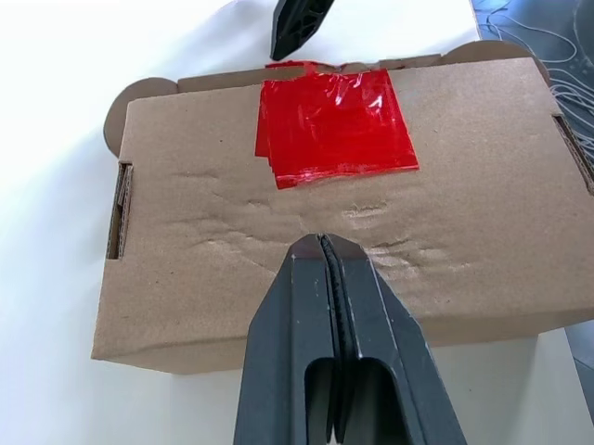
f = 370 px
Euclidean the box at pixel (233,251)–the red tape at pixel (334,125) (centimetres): 6
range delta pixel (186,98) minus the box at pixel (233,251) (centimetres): 3
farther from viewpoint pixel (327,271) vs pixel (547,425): pixel (547,425)
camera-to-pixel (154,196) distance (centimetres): 12
